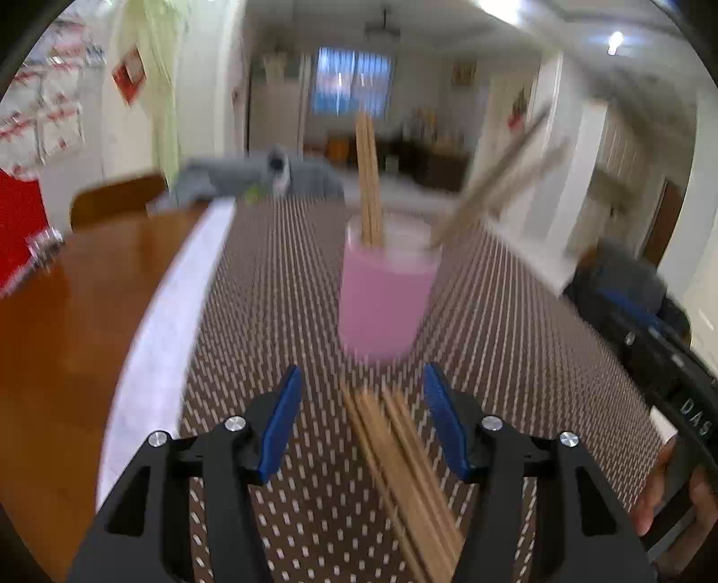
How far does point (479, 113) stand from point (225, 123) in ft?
10.741

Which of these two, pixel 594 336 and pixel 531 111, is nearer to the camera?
pixel 594 336

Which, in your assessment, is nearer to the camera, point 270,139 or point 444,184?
point 270,139

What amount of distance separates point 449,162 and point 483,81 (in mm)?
1429

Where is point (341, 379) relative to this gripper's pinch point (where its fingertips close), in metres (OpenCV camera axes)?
(-0.019, 0.038, 0.117)

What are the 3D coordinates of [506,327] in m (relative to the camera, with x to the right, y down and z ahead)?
(0.197, 0.037, 0.338)

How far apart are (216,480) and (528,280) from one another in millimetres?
545

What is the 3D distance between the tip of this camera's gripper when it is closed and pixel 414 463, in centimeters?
11.8

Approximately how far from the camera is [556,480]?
49 mm

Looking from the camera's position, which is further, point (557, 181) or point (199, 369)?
point (557, 181)

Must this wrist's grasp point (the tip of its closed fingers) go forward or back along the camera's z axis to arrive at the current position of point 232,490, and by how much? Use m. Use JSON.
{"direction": "back", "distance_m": 0.082}

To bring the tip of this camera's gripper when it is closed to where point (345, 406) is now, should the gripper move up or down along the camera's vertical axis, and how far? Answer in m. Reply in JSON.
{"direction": "down", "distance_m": 0.057}

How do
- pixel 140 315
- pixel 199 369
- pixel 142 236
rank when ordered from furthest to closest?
1. pixel 142 236
2. pixel 140 315
3. pixel 199 369

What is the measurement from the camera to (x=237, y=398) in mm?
213

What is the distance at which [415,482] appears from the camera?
0.577 ft

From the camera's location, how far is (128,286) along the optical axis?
296 mm

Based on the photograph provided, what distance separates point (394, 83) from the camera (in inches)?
133.78

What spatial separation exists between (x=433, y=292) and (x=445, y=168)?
3757 millimetres

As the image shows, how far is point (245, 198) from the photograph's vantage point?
64.5 cm

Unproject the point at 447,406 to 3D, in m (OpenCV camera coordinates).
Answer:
(0.030, 0.037, 0.088)

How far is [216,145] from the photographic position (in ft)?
5.721

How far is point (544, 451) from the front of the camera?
62 millimetres

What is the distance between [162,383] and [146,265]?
247mm

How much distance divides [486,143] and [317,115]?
8.365 feet

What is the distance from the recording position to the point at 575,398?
246 millimetres

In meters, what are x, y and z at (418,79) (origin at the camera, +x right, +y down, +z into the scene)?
(0.927, -3.624, 3.386)

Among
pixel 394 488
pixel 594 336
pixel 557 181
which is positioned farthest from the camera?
pixel 557 181
